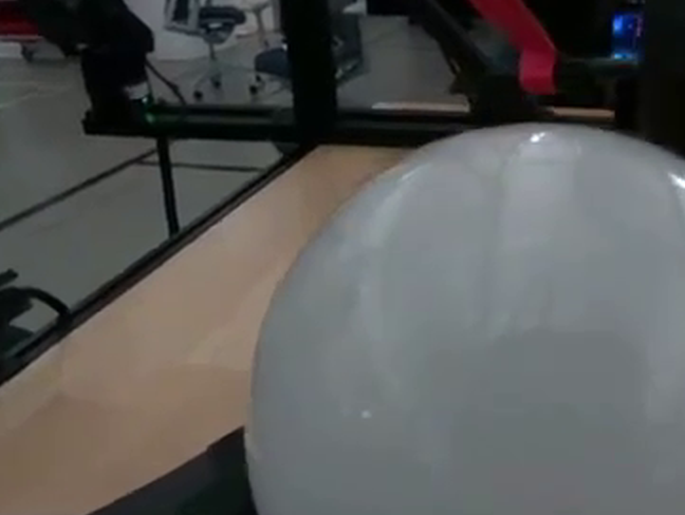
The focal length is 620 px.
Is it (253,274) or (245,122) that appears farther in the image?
(245,122)

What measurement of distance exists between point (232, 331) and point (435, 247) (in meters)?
0.305

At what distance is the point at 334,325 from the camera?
63 mm

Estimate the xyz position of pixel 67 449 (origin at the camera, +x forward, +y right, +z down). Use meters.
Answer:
(0.281, -0.117, 0.083)

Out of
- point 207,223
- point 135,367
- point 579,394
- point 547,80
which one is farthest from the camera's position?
point 207,223

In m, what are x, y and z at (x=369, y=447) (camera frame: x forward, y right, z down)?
(0.057, 0.003, 0.018)

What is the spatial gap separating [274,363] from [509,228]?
0.095ft

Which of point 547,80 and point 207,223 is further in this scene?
point 207,223

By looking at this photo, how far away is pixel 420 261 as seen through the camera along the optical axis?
0.204 feet

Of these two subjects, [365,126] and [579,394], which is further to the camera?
[365,126]

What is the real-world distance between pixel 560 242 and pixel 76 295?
40.4 centimetres

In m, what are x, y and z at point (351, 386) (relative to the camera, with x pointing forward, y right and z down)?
(0.060, 0.001, 0.013)

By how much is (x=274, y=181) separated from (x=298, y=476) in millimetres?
544

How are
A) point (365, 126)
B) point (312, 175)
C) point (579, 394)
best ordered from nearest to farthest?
1. point (579, 394)
2. point (312, 175)
3. point (365, 126)

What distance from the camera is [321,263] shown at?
0.228 ft

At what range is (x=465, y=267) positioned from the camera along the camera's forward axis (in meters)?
0.060

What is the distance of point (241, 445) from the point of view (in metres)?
0.079

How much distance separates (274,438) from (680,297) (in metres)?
0.043

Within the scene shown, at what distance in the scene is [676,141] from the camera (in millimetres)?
140

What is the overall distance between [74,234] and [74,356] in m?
2.461

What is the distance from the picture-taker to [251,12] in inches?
154.94

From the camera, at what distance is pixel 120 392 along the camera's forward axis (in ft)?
1.032

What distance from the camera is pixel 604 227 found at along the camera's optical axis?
0.058 m
